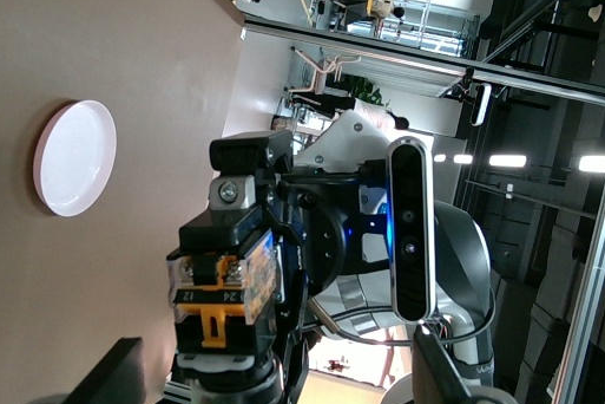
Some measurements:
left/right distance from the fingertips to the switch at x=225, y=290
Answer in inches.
left: 1.1 in
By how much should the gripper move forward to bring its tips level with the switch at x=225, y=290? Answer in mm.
47 mm
